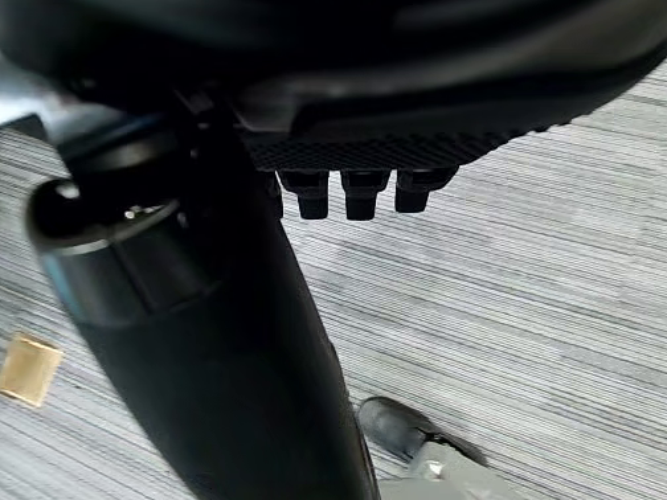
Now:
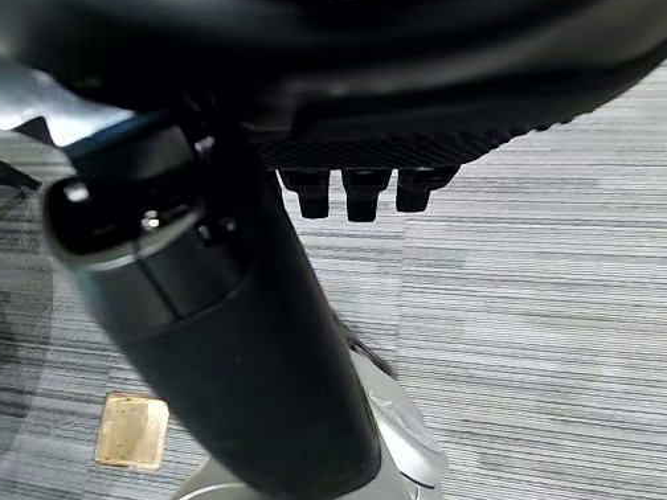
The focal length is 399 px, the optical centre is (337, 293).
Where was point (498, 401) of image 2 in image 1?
hidden
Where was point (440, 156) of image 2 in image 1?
on the gripper
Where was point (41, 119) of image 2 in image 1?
on the gripper
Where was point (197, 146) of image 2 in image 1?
on the gripper
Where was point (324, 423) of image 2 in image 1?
on the gripper
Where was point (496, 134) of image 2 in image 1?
on the gripper
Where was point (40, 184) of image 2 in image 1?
hidden
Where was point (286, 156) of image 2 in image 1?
on the gripper
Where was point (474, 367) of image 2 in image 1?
hidden
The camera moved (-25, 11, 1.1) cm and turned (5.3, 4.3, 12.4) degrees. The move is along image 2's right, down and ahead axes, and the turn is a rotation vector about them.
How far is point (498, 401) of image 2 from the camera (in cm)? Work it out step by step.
Same point in image 1: hidden, so can't triangulate
Depth ≈ 62.1 cm
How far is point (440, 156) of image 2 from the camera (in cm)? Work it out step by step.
Same point in image 1: it moves with the camera, so can't triangulate
Depth ≈ 7.4 cm
